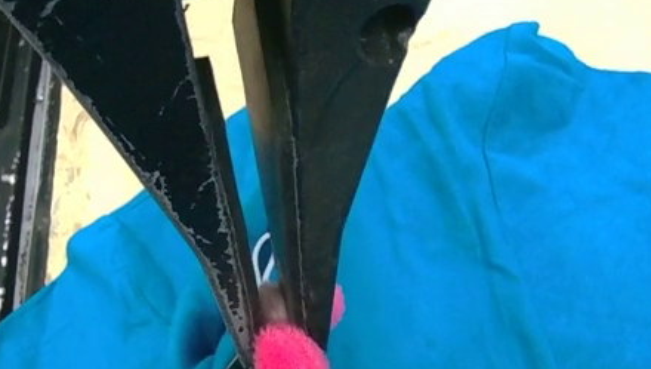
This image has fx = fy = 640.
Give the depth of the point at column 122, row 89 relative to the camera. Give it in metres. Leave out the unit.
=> 0.076
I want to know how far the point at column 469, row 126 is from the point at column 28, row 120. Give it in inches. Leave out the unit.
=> 10.1
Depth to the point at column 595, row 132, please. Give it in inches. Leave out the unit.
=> 10.3
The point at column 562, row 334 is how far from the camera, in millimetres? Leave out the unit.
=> 227
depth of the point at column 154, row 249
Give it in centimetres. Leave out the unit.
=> 29.2
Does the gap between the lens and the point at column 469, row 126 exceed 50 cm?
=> no
